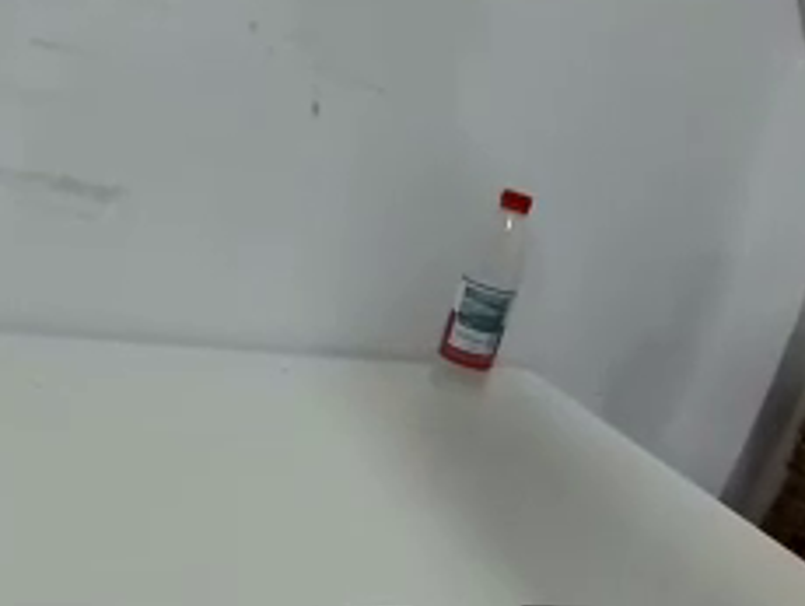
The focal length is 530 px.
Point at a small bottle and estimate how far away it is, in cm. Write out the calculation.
Pixel: (481, 306)
Edges: (462, 366), (519, 193)
Size in the image = sqrt((519 - 462)^2 + (366 - 193)^2) = 182 px
Actual size ≈ 19.8 cm
Distance = focal length * actual size / size in the image = 530 * 19.8 / 182 = 57.7 cm
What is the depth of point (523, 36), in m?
0.585
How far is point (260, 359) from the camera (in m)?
0.540
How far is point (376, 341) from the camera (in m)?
0.637
